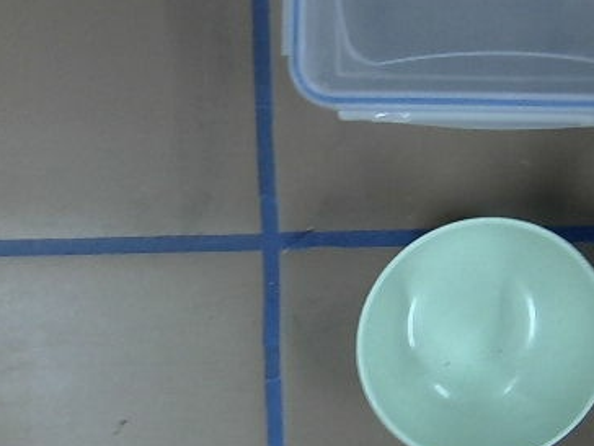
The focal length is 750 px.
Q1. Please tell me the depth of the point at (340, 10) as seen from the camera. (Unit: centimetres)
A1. 38.5 centimetres

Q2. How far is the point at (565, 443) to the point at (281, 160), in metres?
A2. 0.245 metres

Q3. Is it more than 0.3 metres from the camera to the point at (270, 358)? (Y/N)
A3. Y

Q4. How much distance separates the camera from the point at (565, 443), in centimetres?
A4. 44.9 centimetres

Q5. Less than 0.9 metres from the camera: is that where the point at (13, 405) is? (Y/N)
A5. Y

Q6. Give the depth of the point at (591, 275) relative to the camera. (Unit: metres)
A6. 0.381 metres

